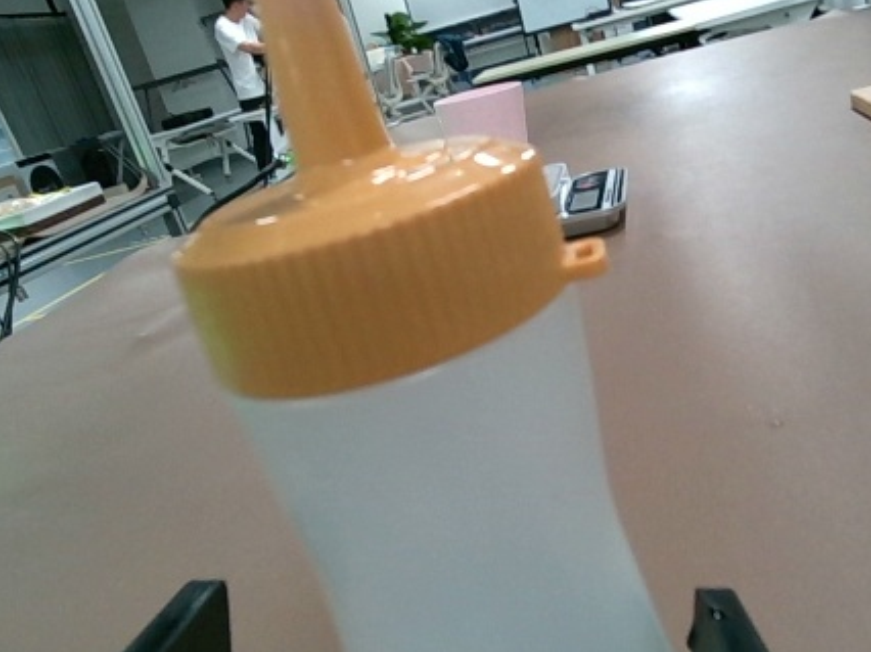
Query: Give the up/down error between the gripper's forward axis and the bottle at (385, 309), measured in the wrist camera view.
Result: 6.9 cm up
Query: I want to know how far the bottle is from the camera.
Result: 8.9 cm
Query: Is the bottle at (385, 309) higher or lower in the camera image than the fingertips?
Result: higher
